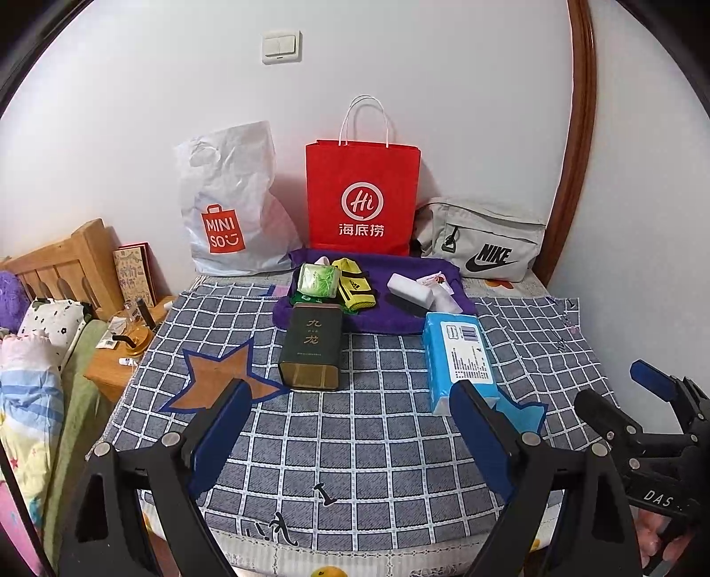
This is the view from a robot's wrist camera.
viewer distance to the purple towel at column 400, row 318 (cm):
44.7
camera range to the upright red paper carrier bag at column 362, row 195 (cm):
52.4
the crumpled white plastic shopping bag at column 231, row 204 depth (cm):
44.0
